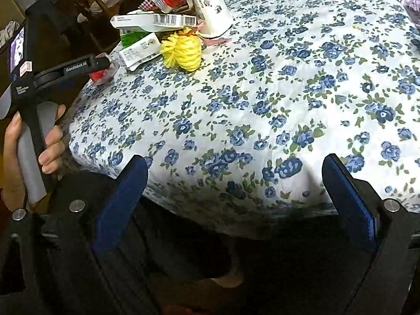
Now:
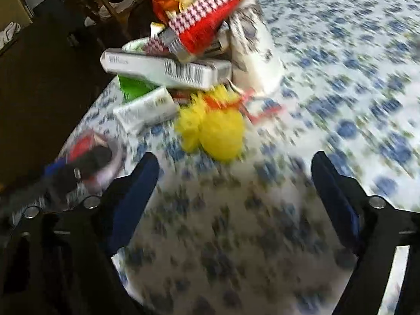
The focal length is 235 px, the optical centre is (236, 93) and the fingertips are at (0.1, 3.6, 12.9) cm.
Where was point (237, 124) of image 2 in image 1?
[195, 44]
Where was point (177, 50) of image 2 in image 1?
[161, 5]
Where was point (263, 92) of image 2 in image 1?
[216, 32]
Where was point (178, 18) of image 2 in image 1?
out of view
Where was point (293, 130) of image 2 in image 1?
[234, 50]
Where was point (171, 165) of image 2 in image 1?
[157, 82]
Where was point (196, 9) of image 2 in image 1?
out of view
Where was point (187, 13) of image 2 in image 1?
out of view
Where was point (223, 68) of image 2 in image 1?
[189, 17]
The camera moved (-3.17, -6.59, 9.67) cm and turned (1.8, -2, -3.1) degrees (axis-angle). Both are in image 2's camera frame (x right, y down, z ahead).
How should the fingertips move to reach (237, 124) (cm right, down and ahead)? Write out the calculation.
Same point in image 1: (195, 44)
Lens distortion: small
With the camera's turn undone = (195, 44) rotated by (-1.8, 2, 3.1) degrees = (206, 50)
Parallax in y = 50 - 124 = -74 px
Pixels from centre = 50 - 93 = -43 px
Depth = (focal length * move down - pixels from centre * move ahead) / parallax = (235 * (-6.59) - (-43) * 9.67) / (-74) = (-1548.65 - (-415.81)) / (-74) = -1132.84 / (-74) = 15.3 cm
Right of the camera = (x - centre x) * depth / focal length = (237 - 236) * 15.3 / 235 = 0.1 cm
Down from the camera = (y - centre y) * depth / focal length = (124 - 93) * 15.3 / 235 = 2.0 cm
From the fingertips = (right, down, depth) - fingertips = (0.1, 2.0, 15.3) - (0.1, 3.6, 12.9) = (0.0, -1.6, 2.4) cm
Is that point where the fingertips would close? no
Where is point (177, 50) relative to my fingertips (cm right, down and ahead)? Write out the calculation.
Same point in image 1: (161, 5)
Lens distortion: too large to triangulate
Estimated depth ≈ 14.2 cm
Right of the camera ≈ -3.7 cm
Down from the camera ≈ -2.7 cm
From the fingertips = (right, down, depth) - fingertips = (-3.7, -2.7, 14.2) - (0.1, 3.6, 12.9) = (-3.8, -6.3, 1.3) cm
Is that point where the fingertips would close? no
